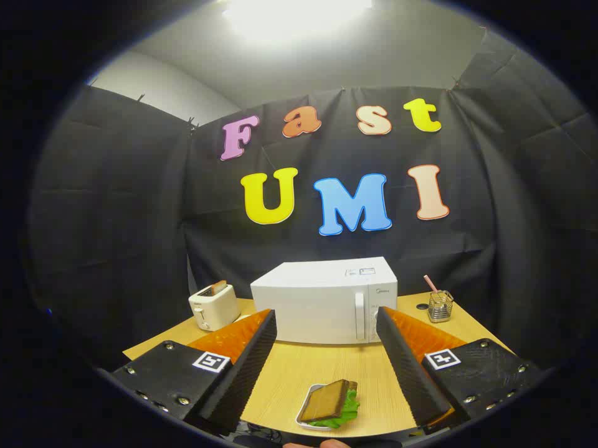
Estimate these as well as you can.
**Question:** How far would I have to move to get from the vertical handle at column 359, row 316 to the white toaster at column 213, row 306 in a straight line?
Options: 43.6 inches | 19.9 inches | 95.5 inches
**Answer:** 19.9 inches

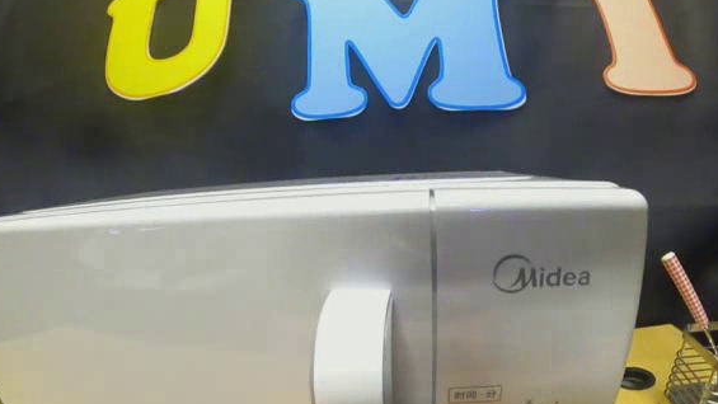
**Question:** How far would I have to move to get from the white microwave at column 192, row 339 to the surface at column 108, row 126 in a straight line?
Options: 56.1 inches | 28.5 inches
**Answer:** 28.5 inches

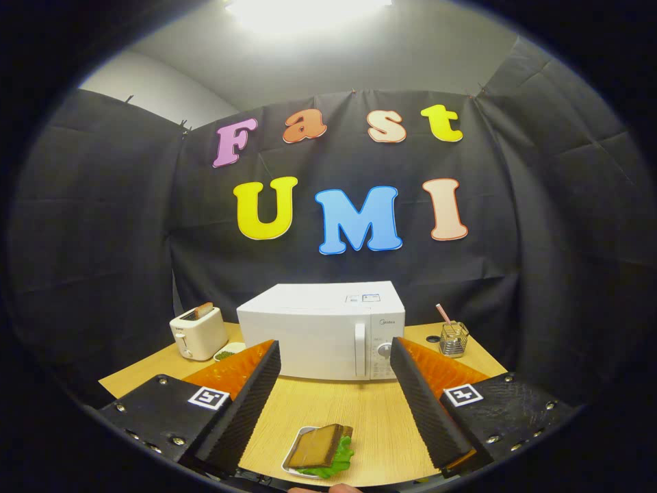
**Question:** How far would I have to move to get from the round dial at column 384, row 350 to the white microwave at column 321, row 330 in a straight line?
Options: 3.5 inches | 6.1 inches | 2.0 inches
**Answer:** 6.1 inches

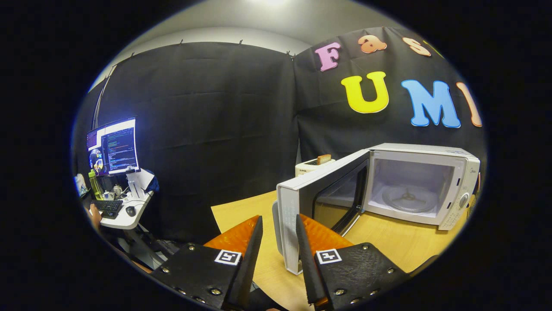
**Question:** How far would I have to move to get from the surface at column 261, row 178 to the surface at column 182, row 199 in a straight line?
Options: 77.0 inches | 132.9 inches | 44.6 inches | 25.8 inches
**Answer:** 25.8 inches

